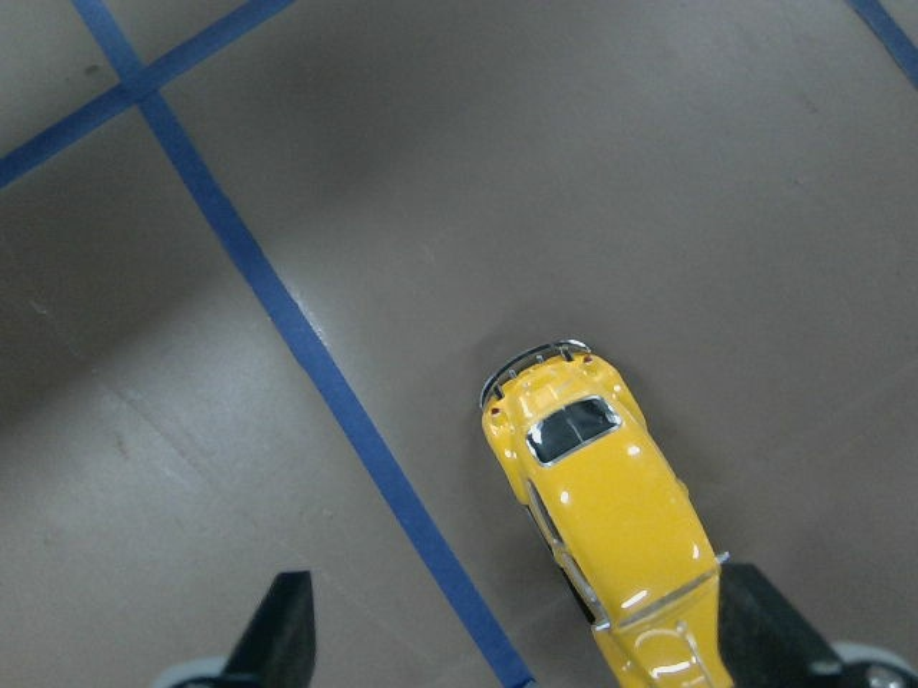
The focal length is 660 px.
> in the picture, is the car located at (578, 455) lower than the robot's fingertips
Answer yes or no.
No.
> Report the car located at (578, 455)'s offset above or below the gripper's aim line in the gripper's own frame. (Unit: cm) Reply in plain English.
The TCP, moving up or down in the gripper's frame to center on the car located at (578, 455), needs to go 2.4 centimeters up.
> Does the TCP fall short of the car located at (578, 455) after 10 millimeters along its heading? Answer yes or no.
Yes
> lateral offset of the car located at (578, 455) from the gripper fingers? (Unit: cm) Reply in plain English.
Laterally, the car located at (578, 455) lies away from the gripper tips by 2.1 centimeters to the right.
